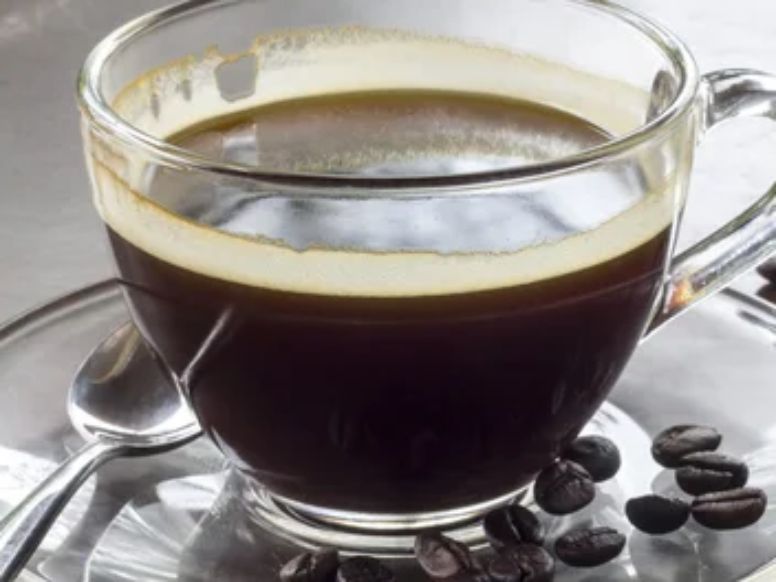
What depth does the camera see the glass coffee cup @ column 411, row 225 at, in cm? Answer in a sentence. Looking through the camera, the glass coffee cup @ column 411, row 225 is about 38.5 centimetres away.
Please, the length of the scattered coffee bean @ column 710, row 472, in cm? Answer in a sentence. Tip to tip, the scattered coffee bean @ column 710, row 472 measures about 1.0 centimetres.
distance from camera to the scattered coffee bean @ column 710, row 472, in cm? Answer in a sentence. The scattered coffee bean @ column 710, row 472 lies at roughly 42.6 centimetres from the camera.
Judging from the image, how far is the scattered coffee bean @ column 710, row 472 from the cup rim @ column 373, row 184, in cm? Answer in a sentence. The Euclidean distance from the scattered coffee bean @ column 710, row 472 to the cup rim @ column 373, row 184 measures 7.7 centimetres.
